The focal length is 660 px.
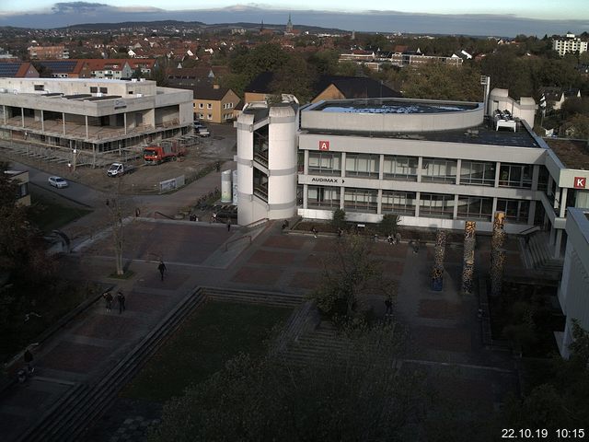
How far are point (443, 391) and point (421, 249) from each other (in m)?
17.3

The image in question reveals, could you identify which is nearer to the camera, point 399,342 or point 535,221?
point 399,342

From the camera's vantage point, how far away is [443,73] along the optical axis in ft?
252

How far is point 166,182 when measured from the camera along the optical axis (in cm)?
5366

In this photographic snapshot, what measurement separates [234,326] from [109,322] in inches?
206

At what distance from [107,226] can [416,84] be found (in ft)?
150

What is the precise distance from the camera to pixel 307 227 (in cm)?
4238

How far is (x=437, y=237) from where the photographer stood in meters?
33.2

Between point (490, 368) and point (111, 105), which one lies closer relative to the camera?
point (490, 368)

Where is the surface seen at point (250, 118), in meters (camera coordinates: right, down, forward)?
(-2.77, -6.50, 41.78)

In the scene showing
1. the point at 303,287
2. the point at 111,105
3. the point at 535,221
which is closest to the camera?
the point at 303,287

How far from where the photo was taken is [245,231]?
136 feet

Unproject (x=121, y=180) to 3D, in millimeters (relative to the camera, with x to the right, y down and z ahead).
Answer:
(-14881, -3532, 56906)

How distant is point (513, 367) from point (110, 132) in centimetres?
5286

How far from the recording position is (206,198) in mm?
50250

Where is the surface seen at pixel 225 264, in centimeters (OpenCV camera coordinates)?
(-372, 234, 3534)

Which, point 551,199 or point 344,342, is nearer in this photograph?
point 344,342

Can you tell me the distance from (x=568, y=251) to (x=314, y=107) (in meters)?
27.1

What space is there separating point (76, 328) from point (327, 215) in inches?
815

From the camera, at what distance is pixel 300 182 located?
44.0 m

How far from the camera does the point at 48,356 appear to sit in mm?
24953

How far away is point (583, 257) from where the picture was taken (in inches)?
863

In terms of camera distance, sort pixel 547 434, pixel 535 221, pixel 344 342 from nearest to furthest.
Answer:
pixel 547 434, pixel 344 342, pixel 535 221
